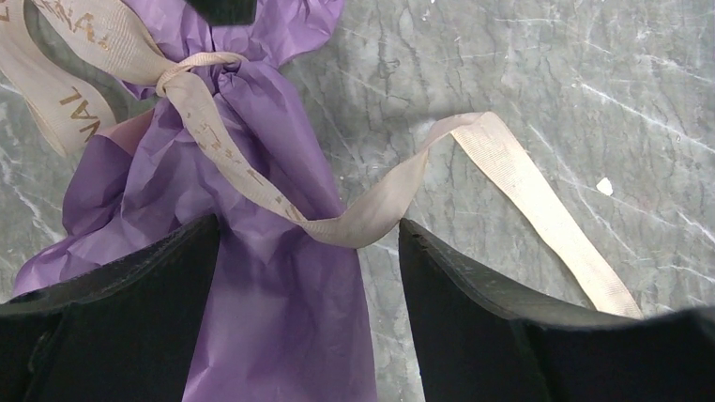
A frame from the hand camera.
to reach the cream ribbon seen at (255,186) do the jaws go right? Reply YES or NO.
NO
